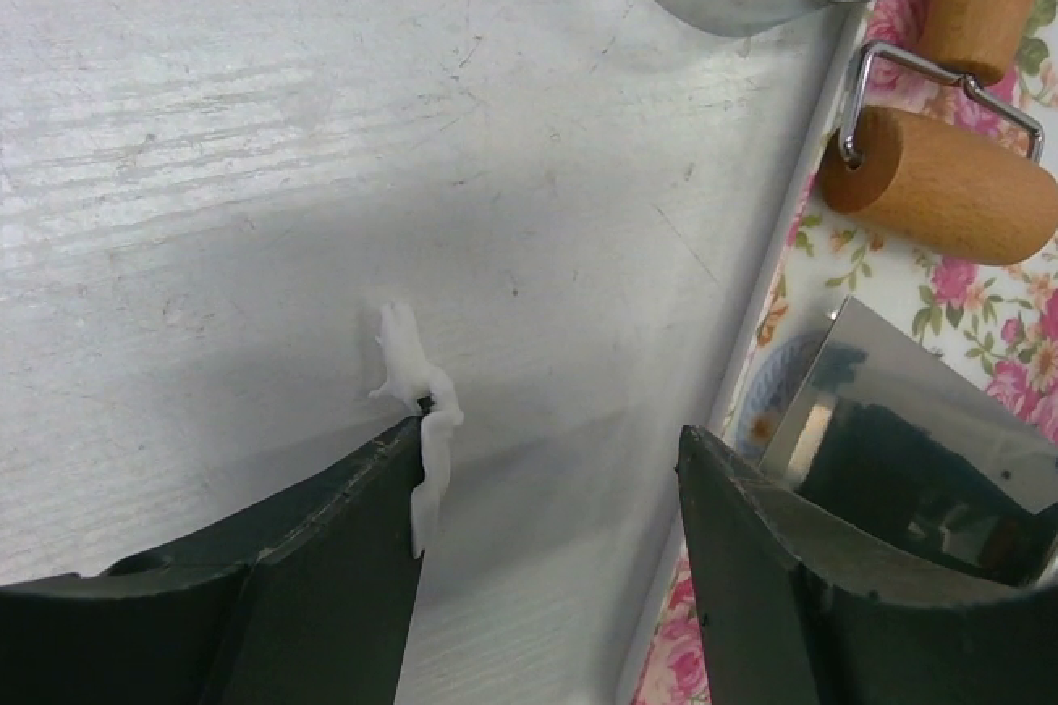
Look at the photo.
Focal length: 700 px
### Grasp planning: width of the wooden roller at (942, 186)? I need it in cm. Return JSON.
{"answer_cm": 2.8}

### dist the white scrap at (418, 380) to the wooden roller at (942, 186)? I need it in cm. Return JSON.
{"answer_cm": 12.5}

